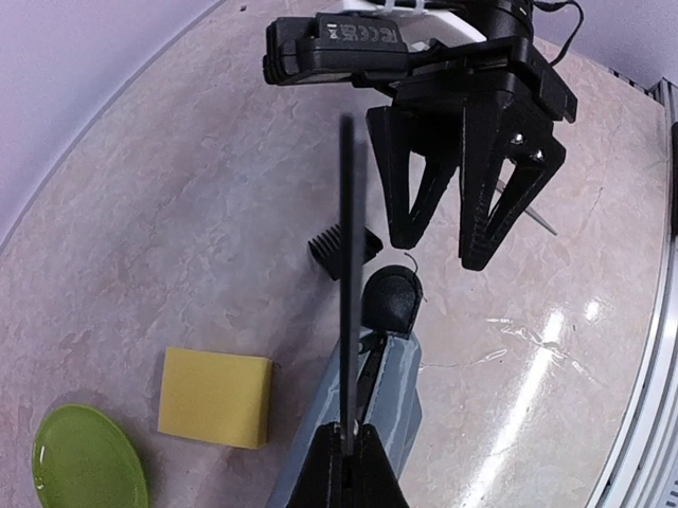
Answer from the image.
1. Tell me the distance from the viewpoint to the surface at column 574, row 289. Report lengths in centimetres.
29.6 cm
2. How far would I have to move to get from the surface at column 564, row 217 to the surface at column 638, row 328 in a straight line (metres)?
0.135 m
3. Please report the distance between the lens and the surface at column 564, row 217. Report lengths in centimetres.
32.3 cm
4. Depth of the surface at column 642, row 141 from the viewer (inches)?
14.0 in
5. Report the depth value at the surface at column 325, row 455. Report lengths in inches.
3.0 in
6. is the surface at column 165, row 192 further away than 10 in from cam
yep
